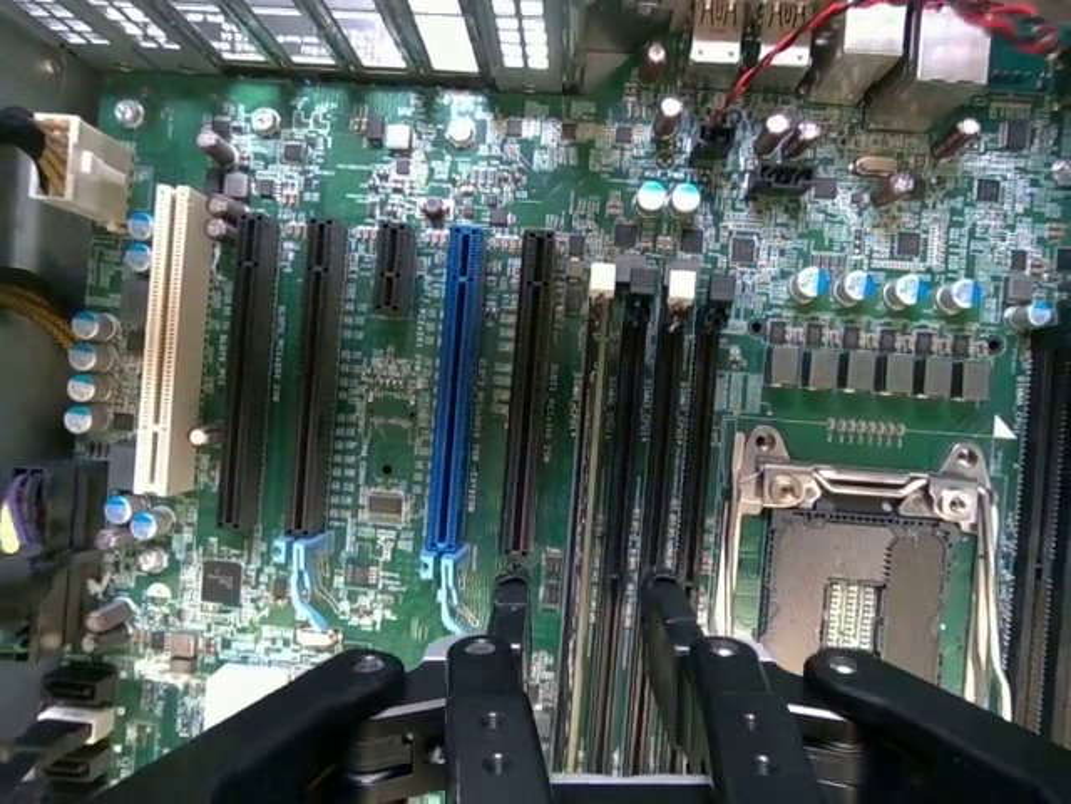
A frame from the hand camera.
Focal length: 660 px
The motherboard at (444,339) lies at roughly 0.184 m from the camera.
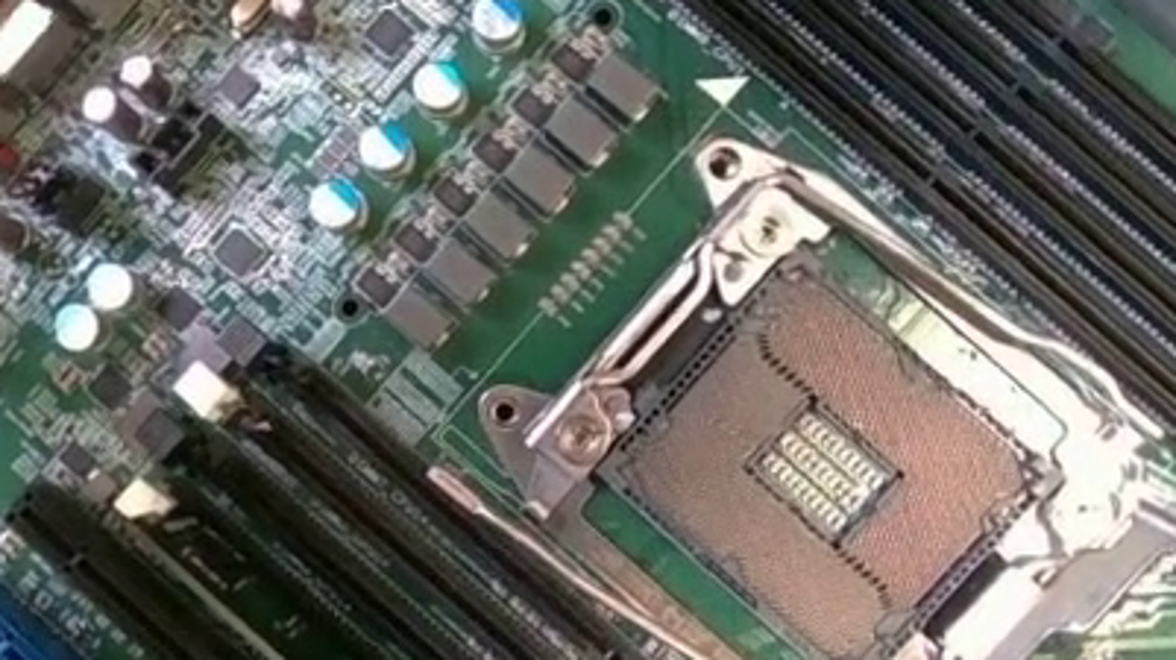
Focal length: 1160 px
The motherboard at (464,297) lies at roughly 0.194 m from the camera.
